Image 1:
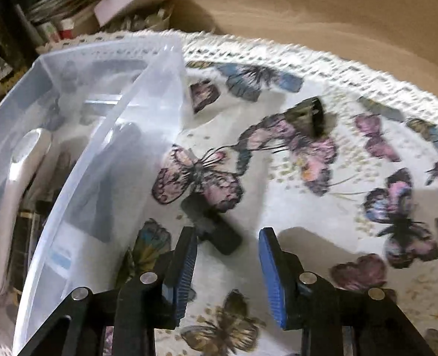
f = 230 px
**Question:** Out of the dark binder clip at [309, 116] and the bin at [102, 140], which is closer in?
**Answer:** The bin is closer to the camera.

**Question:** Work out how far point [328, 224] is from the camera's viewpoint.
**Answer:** The camera is 13.5 cm from point [328, 224].

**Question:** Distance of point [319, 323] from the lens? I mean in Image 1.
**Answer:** 5.4 cm or so.

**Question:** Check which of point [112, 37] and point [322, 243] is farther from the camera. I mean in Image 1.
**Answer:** Point [112, 37] is the more distant one.

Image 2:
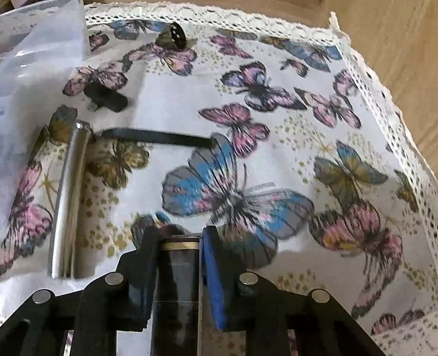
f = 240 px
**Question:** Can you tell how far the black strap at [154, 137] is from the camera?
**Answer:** The black strap at [154, 137] sits about 15.8 cm away.

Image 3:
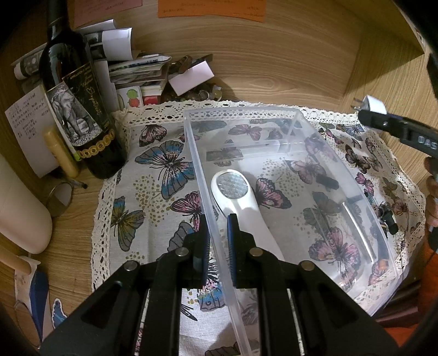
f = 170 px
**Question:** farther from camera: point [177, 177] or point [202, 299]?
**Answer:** Point [177, 177], it's more distant.

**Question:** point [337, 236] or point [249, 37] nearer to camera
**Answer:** The closer one is point [337, 236].

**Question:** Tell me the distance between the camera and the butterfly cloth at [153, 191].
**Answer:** Approximately 19.6 cm.

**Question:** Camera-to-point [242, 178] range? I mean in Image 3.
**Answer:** Maybe 17.2 cm.

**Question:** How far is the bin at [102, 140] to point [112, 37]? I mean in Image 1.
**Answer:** The distance is about 20.4 cm.

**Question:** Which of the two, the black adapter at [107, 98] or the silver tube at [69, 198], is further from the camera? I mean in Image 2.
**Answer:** My answer is the black adapter.

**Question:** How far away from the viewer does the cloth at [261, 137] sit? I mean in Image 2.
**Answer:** Roughly 17.7 cm from the viewpoint.

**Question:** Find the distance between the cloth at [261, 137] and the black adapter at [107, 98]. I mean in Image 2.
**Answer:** Somewhere around 12.7 cm.

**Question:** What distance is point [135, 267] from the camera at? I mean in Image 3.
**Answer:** Depth: 6.2 cm.

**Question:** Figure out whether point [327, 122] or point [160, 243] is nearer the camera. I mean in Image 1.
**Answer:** That would be point [160, 243].

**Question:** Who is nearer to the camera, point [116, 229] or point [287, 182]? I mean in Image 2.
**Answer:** Should be point [116, 229].

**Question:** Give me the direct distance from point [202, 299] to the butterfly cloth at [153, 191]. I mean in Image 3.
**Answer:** It's about 13.5 cm.

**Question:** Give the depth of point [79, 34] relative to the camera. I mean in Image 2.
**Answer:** Point [79, 34] sits about 17.9 cm away.

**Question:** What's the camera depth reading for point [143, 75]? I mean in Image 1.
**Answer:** Depth: 11.2 cm.

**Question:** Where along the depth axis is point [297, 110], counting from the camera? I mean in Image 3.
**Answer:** Maybe 20.7 cm.

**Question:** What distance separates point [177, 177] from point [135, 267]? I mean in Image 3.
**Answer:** Just about 15.6 cm.

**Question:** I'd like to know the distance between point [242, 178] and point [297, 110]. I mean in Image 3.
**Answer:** Close to 13.4 cm.

